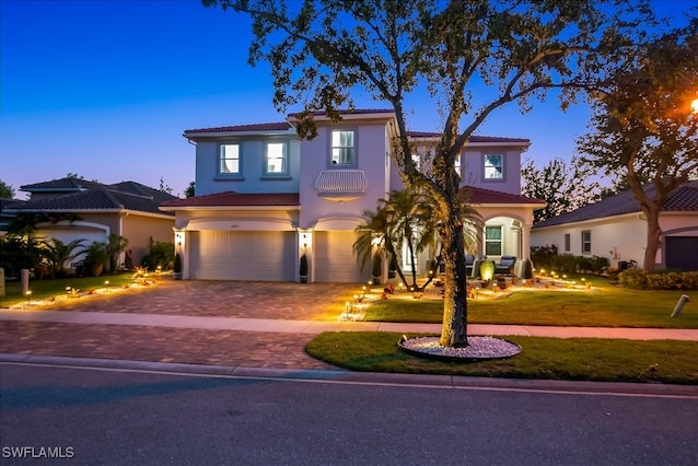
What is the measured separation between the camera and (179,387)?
648 centimetres

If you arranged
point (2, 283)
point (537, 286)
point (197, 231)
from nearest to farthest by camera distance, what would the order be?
point (2, 283), point (537, 286), point (197, 231)

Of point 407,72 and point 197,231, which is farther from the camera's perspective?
point 197,231

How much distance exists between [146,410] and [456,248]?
17.5 feet

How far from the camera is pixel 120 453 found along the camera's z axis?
14.4 feet

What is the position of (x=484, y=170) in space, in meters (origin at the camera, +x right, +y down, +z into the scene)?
(6.86, -3.20, 24.51)

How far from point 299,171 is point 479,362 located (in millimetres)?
15748

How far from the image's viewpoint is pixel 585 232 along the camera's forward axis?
28.8 meters

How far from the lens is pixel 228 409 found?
5620 millimetres

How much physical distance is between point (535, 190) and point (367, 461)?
49.4m

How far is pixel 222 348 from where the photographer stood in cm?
869

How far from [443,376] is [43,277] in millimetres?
20061

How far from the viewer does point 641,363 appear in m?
7.35

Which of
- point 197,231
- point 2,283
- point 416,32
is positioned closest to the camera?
point 416,32

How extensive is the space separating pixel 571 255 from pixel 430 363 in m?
25.2

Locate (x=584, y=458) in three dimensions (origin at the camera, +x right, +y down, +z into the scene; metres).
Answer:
(2.13, 2.04, 4.37)

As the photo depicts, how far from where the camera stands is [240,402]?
19.3ft

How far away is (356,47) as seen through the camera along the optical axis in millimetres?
8738

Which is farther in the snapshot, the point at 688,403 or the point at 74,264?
the point at 74,264

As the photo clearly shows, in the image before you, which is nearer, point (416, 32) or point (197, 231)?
point (416, 32)

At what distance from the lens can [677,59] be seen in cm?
744

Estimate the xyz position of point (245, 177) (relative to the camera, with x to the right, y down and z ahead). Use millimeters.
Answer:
(-4832, -2583, 22560)

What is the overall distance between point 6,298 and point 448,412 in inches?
586
